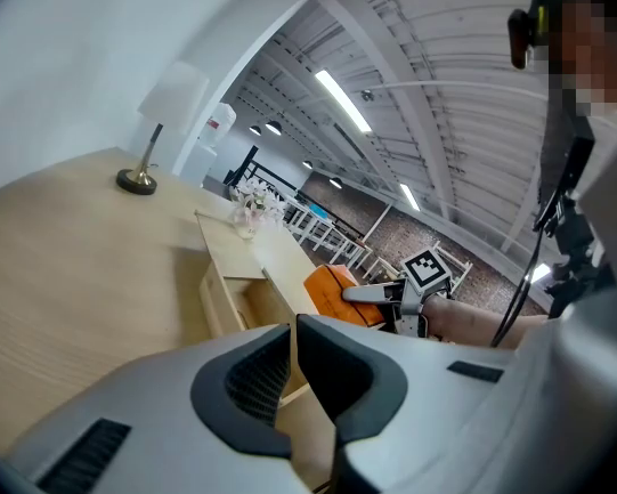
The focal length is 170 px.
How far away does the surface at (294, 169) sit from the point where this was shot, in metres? About 4.907m
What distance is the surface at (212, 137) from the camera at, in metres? About 1.327m
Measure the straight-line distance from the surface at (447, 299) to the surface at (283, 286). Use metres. About 0.395m
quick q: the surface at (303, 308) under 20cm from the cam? No
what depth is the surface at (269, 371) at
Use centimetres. About 8.1cm
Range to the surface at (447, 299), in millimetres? About 252mm
